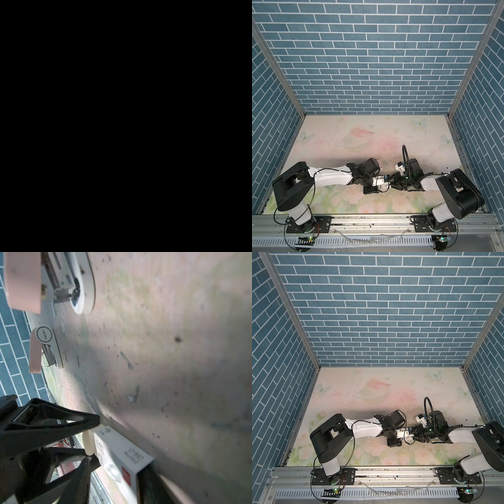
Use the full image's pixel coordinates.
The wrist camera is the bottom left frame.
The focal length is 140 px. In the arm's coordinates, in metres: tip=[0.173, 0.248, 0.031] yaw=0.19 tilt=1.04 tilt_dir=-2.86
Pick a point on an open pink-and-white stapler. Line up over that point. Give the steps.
Open pink-and-white stapler: pixel (73, 284)
Where the gripper would land: (112, 464)
Offset right in the image ~ -0.053 m
Offset up in the image ~ 0.096 m
Image right, in the arm's axes = (cos(yaw), sin(yaw)) = (cos(0.19), sin(0.19)) = (0.982, 0.189)
Image up, in the arm's axes = (-sin(yaw), cos(yaw)) = (-0.189, 0.982)
Move = offset right * image right + offset up * image up = -0.053 * (0.982, 0.189) + 0.096 * (-0.189, 0.982) = (-0.070, 0.084) m
Target = tip + move = (0.173, 0.248) + (-0.070, 0.084) = (0.103, 0.332) m
Length of the move = sqrt((-0.070)**2 + 0.084**2) = 0.109 m
Already lined up (within 0.02 m)? 0.109 >= 0.02, so no
